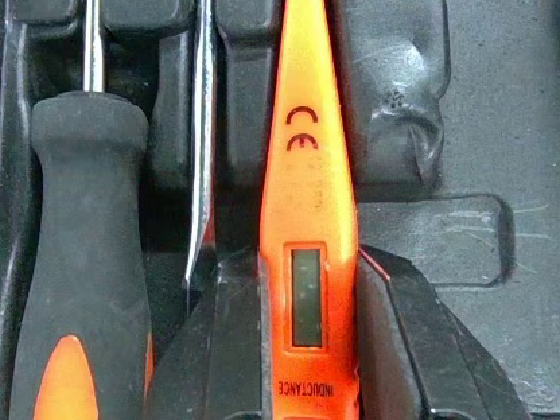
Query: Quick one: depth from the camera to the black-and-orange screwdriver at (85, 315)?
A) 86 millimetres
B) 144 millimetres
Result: A
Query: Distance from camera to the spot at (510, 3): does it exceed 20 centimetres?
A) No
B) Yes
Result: A
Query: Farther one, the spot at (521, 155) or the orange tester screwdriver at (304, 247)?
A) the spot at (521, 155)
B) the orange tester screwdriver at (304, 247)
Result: A
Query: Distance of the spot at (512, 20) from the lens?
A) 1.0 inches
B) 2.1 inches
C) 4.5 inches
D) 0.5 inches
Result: C
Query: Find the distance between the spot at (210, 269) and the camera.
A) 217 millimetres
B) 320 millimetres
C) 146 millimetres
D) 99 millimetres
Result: D
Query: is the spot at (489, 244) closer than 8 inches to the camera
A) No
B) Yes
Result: B
